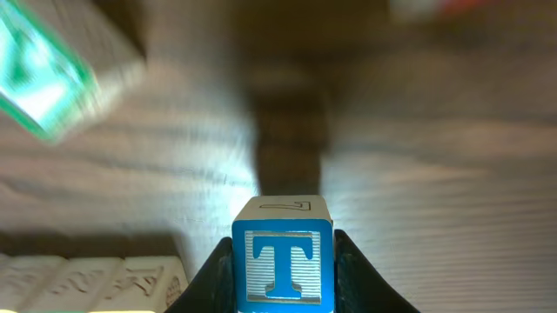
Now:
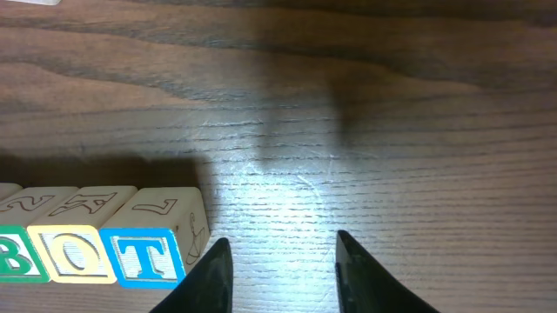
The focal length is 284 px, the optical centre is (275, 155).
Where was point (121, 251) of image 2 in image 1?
out of view
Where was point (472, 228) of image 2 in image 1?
[486, 279]
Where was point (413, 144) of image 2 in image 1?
[438, 216]
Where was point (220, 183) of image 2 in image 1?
hidden
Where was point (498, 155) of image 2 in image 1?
[512, 223]
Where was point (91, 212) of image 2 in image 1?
[147, 294]
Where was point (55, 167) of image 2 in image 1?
[99, 241]
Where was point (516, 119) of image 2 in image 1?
[529, 195]
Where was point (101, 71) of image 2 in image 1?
[147, 162]
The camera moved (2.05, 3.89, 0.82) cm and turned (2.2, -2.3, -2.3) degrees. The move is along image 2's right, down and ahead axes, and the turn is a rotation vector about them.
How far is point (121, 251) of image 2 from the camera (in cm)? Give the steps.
Same point in image 1: out of view, so can't triangulate
Estimated depth ≈ 10.7 cm
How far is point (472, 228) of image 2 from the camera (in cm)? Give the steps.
Same point in image 1: (486, 279)
Lens distortion: small
Corrected for the turn = (486, 279) rotated by (-2.2, 2.3, 2.3) degrees = (503, 306)
Parallax in y = 306 - 228 = 78 px
Pixels from centre = 306 - 155 = 151 px
Depth = (focal length · move down - pixels from centre · move ahead) / parallax = (284 · 3.89 - 151 · 0.82) / 78 = (1104.76 - 123.82) / 78 = 980.94 / 78 = 12.6 cm
